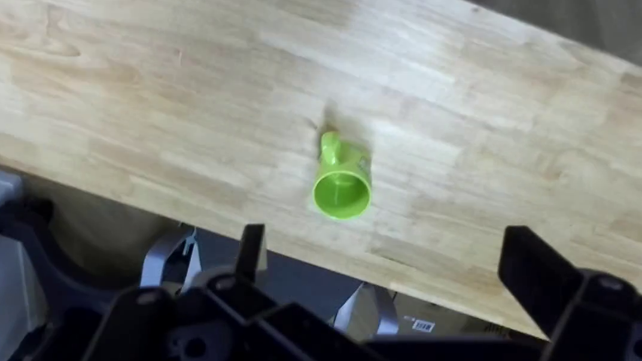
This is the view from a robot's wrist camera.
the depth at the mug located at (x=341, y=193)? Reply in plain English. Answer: The z-distance from the camera to the mug located at (x=341, y=193) is 70.3cm.
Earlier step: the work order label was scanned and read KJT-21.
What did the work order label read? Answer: The work order label read KJT-21.
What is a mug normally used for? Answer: Drinking hot beverages
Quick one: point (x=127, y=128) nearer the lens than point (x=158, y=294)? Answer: No
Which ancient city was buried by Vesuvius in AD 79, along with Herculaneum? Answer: Pompeii
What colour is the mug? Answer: Lime green
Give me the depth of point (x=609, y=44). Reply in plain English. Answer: Point (x=609, y=44) lies at roughly 122.4cm from the camera.
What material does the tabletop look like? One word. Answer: Wood
